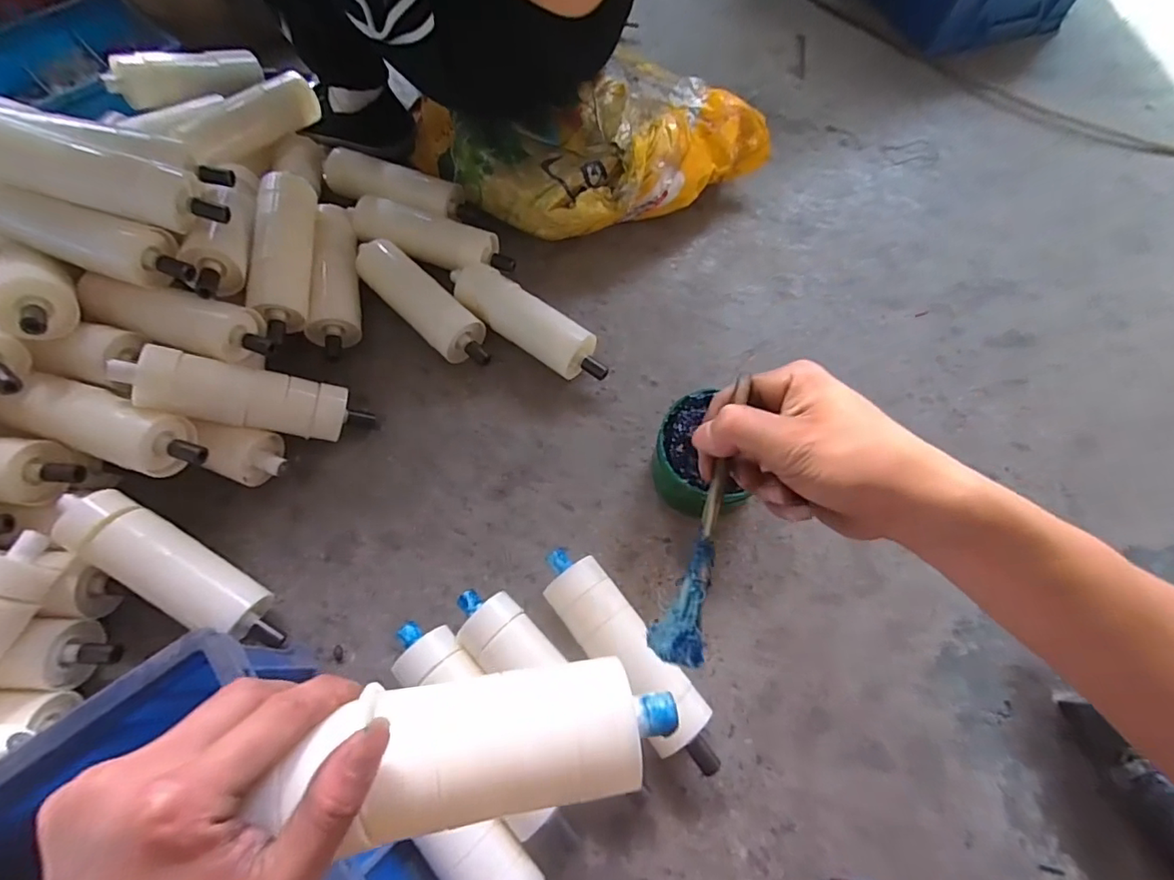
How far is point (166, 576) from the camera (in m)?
0.47
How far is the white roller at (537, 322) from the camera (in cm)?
64.3
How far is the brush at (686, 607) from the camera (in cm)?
27.8
